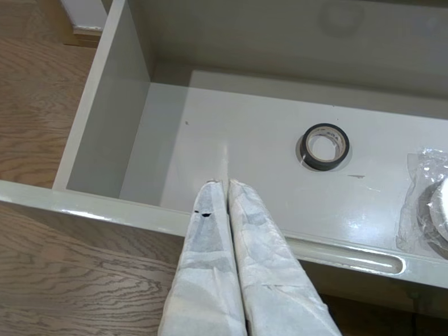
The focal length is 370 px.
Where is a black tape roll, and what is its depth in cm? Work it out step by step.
Pixel: (323, 129)
Endpoints: (306, 164), (341, 129)
Size in pixels = sqrt((341 - 306)^2 + (164 - 129)^2) = 49 px
Real size ≈ 7.0 cm
Depth = focal length * real size / size in pixels = 370 * 7.0 / 49 = 52.9 cm
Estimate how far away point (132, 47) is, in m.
0.483
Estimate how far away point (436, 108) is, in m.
0.521
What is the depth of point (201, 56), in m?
0.557
